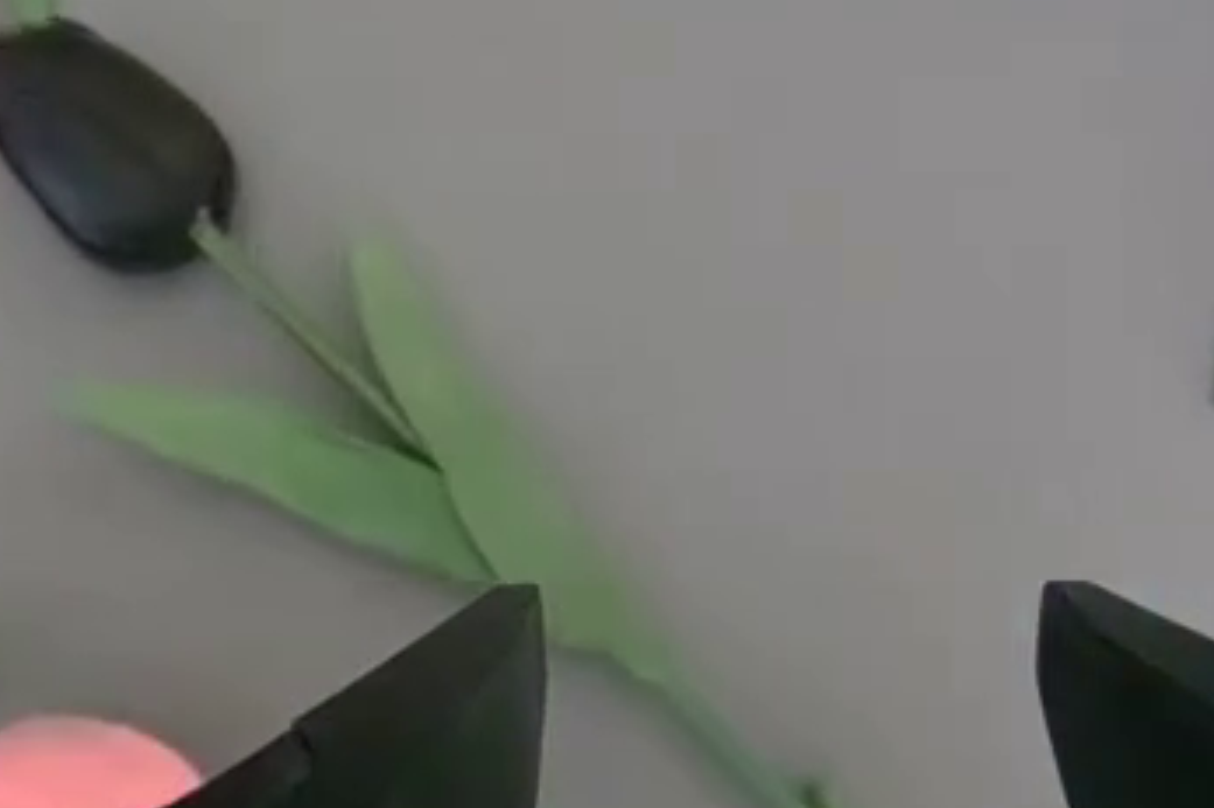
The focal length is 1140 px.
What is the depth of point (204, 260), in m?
0.209
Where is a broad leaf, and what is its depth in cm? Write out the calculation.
Pixel: (260, 445)
Opposite edges: (96, 384), (466, 535)
Apparent span = √((466 − 96)² + (535 − 384)²) = 400 px
Real span ≈ 7.2 cm
Depth = focal length × real span / apparent span = 1140 × 7.2 / 400 = 20.5 cm
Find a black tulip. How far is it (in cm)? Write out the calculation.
Pixel: (110, 145)
Opposite edges: (39, 201), (163, 77)
Apparent span = √((163 − 39)² + (201 − 77)²) = 175 px
Real span ≈ 3.0 cm
Depth = focal length × real span / apparent span = 1140 × 3.0 / 175 = 19.5 cm
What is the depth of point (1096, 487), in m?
0.214
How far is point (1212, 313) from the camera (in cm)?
22.2
